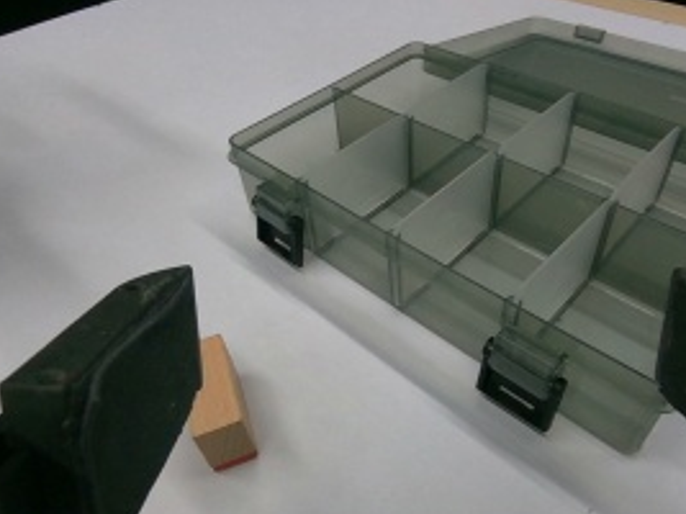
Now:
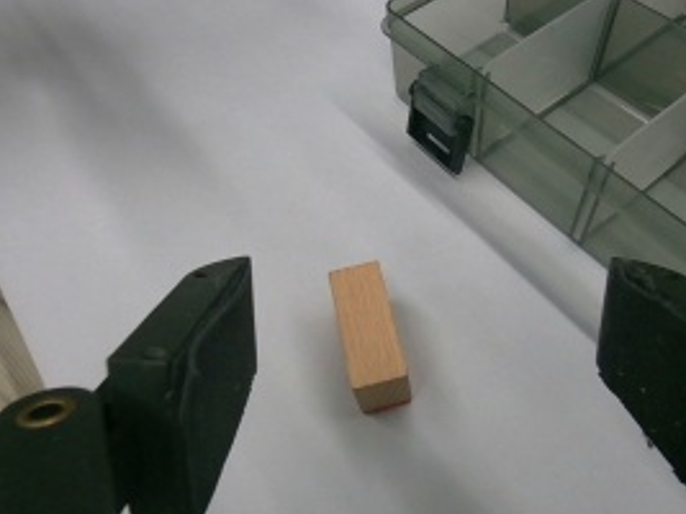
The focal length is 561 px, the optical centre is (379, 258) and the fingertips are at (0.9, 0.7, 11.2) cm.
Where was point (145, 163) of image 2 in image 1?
[16, 285]
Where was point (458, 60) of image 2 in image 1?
[284, 174]
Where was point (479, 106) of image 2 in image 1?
[306, 208]
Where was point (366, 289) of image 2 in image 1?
[210, 357]
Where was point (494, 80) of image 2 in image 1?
[312, 186]
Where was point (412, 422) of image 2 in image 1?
[260, 473]
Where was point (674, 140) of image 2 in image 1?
[462, 218]
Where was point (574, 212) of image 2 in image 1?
[387, 281]
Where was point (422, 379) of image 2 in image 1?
[267, 434]
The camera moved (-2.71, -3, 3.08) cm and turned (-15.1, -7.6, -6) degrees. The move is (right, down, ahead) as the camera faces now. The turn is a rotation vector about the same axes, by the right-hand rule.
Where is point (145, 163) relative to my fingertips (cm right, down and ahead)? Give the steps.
In image 1: (16, 285)
Lens distortion: small
Without the rotation = (16, 285) rotated by (15.1, 7.6, 6) degrees = (112, 106)
Disparity in y = 106 - 163 = -57 px
Pixels from centre = 106 - 258 = -152 px
Depth = (focal length * move down - pixels from centre * move ahead) / disparity = (561 * (-3) - (-152) * 3.08) / (-57) = (-1683 - (-468.16)) / (-57) = -1214.84 / (-57) = 21.3 cm
Right of the camera = (x - centre x) * depth / focal length = (145 - 379) * 21.3 / 561 = -8.9 cm
Down from the camera = (y - centre y) * depth / focal length = (163 - 258) * 21.3 / 561 = -3.6 cm
From the fingertips = (right, down, depth) - fingertips = (-8.9, -3.6, 21.3) - (0.9, 0.7, 11.2) = (-9.8, -4.3, 10.1) cm
Between the fingers? no
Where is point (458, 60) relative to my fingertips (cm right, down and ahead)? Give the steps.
In image 1: (284, 174)
Lens distortion: small
Without the rotation = (284, 174) rotated by (15.1, 7.6, 6) degrees = (373, 9)
Disparity in x = 373 - 458 = -85 px
Pixels from centre = 373 - 379 = -6 px
Depth = (focal length * move right - pixels from centre * move ahead) / disparity = (561 * (-2.71) - (-6) * 3.08) / (-85) = (-1520.31 - (-18.48)) / (-85) = -1501.83 / (-85) = 17.7 cm
Right of the camera = (x - centre x) * depth / focal length = (458 - 379) * 17.7 / 561 = 2.5 cm
Down from the camera = (y - centre y) * depth / focal length = (60 - 258) * 17.7 / 561 = -6.2 cm
From the fingertips = (right, down, depth) - fingertips = (2.5, -6.2, 17.7) - (0.9, 0.7, 11.2) = (1.6, -6.9, 6.5) cm
Between the fingers? no
